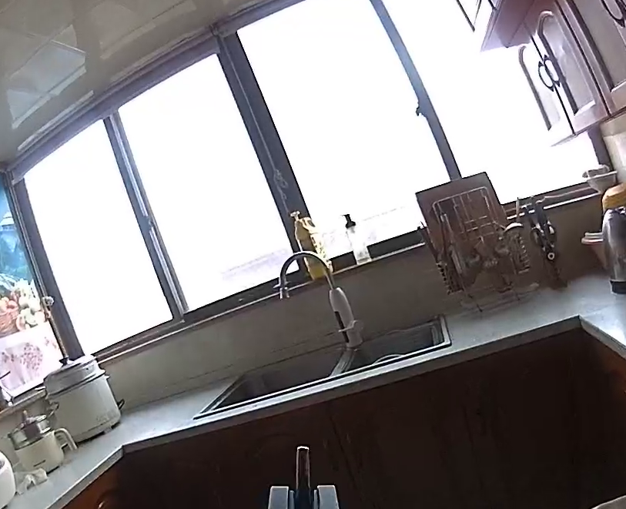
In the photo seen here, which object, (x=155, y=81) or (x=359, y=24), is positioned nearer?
(x=359, y=24)

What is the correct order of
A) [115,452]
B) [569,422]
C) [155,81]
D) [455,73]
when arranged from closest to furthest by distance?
[569,422], [115,452], [455,73], [155,81]

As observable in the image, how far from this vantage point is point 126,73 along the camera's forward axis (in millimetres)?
2076

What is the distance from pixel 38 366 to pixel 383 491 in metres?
1.720

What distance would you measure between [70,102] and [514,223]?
205.1 cm

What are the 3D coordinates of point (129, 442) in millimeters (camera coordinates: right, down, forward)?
(-599, 585, 1365)

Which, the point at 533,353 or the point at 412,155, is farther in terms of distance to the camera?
the point at 412,155

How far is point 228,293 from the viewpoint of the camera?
209.3 cm

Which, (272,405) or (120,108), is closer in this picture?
(272,405)

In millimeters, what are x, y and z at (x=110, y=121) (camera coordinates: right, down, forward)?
(-967, -706, 2140)

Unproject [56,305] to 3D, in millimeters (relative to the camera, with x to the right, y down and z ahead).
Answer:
(-1336, 203, 2222)

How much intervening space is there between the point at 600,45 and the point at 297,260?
4.387ft

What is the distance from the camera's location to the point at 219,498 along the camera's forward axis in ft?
4.289

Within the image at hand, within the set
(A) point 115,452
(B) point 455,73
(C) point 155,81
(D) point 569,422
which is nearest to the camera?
(D) point 569,422

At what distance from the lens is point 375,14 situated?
1.892 metres

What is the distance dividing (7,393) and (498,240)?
1.924 m

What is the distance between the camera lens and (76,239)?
2.238 m

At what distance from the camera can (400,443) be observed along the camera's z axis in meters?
1.184

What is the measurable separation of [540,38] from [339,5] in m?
0.950

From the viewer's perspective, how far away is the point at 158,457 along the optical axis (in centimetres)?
133.8

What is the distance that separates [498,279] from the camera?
1493mm

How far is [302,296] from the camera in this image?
180.4cm

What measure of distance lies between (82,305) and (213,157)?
101.9 cm
